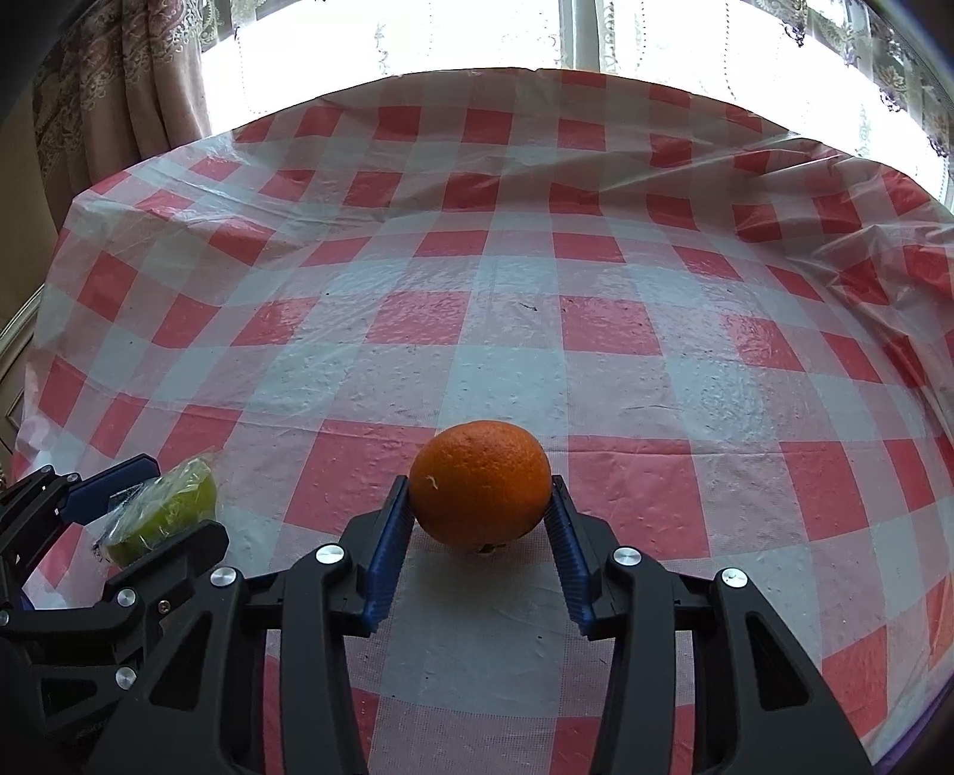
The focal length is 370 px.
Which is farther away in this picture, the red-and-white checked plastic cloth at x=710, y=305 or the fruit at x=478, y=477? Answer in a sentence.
When the red-and-white checked plastic cloth at x=710, y=305 and the fruit at x=478, y=477 are compared by camera distance, the farther is the red-and-white checked plastic cloth.
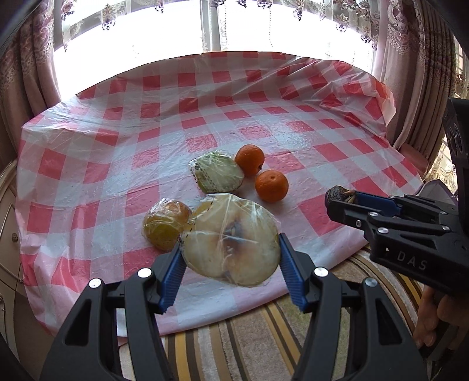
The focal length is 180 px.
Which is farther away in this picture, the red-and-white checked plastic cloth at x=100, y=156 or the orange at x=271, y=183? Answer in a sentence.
When the red-and-white checked plastic cloth at x=100, y=156 and the orange at x=271, y=183 are compared by camera distance, the farther is the red-and-white checked plastic cloth.
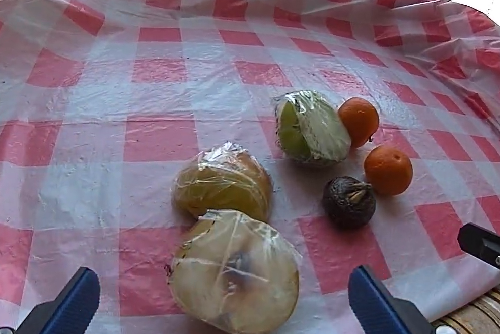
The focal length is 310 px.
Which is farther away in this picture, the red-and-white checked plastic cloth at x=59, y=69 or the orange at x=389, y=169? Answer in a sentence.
When the red-and-white checked plastic cloth at x=59, y=69 and the orange at x=389, y=169 are compared by camera distance, the farther is the red-and-white checked plastic cloth.
